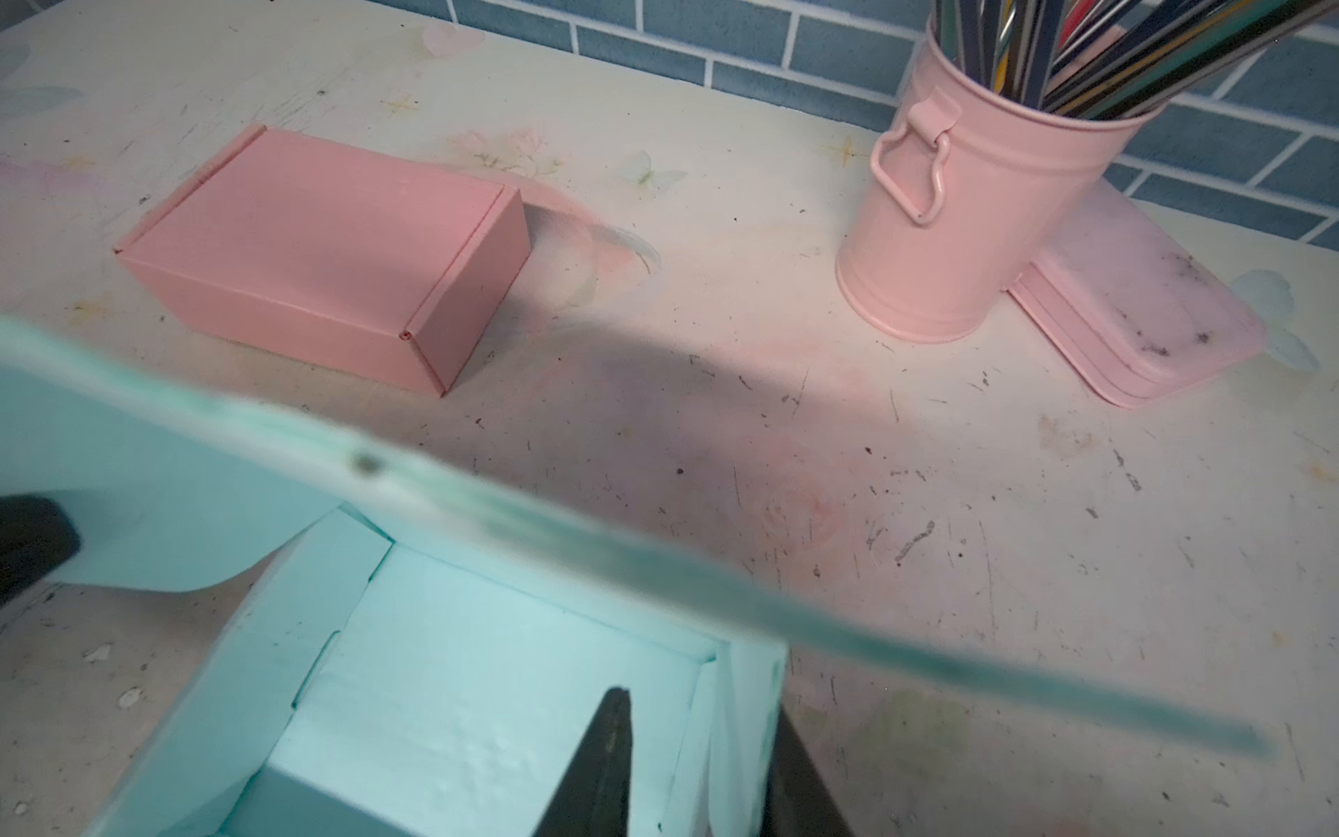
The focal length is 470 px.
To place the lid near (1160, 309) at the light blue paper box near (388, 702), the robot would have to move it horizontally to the left in the image.
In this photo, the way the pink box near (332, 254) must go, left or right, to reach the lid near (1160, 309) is right.
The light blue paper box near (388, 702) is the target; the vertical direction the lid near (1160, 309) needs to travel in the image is down.
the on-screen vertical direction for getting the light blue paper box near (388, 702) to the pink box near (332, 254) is up
